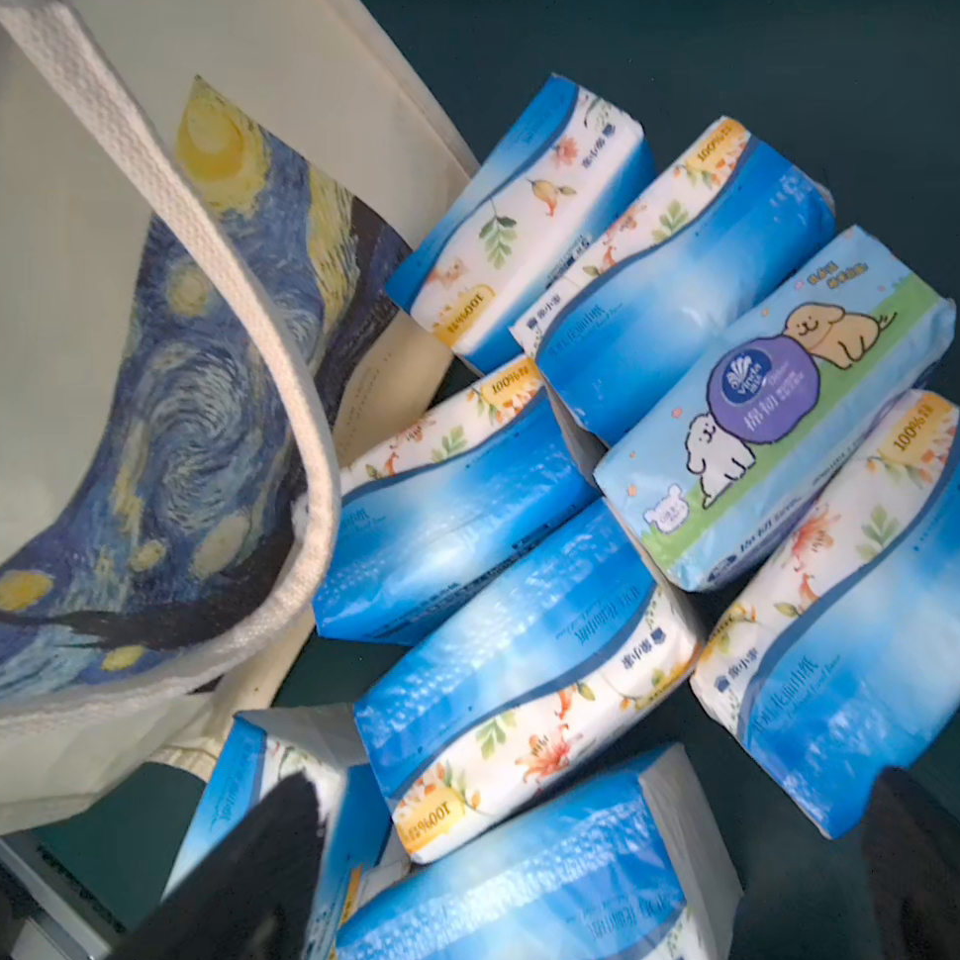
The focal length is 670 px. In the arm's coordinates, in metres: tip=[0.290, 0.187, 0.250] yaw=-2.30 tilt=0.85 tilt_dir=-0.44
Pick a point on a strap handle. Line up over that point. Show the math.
Strap handle: pixel (201, 228)
Going straight down, the gripper lands at: (728, 743)
Offset right in the picture ≈ -0.119 m
Offset up in the picture ≈ 0.133 m
Picture right, in the arm's axes = (cos(yaw), sin(yaw)) = (cos(-2.30), sin(-2.30)) = (-0.666, -0.746)
Picture up, in the arm's axes = (-sin(yaw), cos(yaw)) = (0.746, -0.666)
Move = offset right × picture right + offset up × picture up = -0.119 × (-0.666, -0.746) + 0.133 × (0.746, -0.666) = (0.178, 0.000) m
New position = tip + move = (0.290, 0.187) + (0.178, 0.000) = (0.468, 0.187) m
Distance to move = √(0.178² + 0.000²) = 0.178 m
Already lined up (within 0.02 m)? 0.178 ≥ 0.02, so no
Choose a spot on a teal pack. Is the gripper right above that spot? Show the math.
Teal pack: pixel (767, 414)
Going straight down, the gripper lands at: (728, 743)
Offset right in the picture ≈ 0.030 m
Offset up in the picture ≈ 0.111 m
Picture right, in the arm's axes = (cos(yaw), sin(yaw)) = (cos(-2.30), sin(-2.30)) = (-0.666, -0.746)
Picture up, in the arm's axes = (-sin(yaw), cos(yaw)) = (0.746, -0.666)
Move = offset right × picture right + offset up × picture up = 0.030 × (-0.666, -0.746) + 0.111 × (0.746, -0.666) = (0.063, -0.096) m
New position = tip + move = (0.290, 0.187) + (0.063, -0.096) = (0.353, 0.091) m
Distance to move = √(0.063² + (-0.096)²) = 0.115 m
Lined up (within 0.02 m)? 0.115 ≥ 0.02, so no
